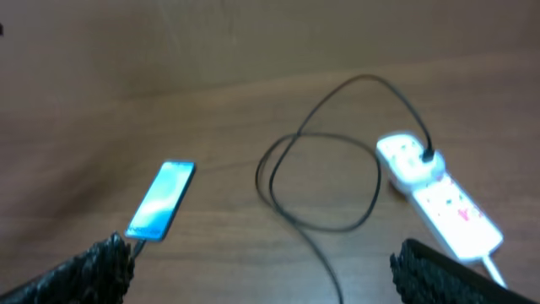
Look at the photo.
From where this photo was taken, how far away is the phone? No need to be exact. Reply in plain English.

It's about 18 inches away.

Tell me how long the phone is, end to end. No need to be exact. Reply in plain English.

It's about 6 inches long.

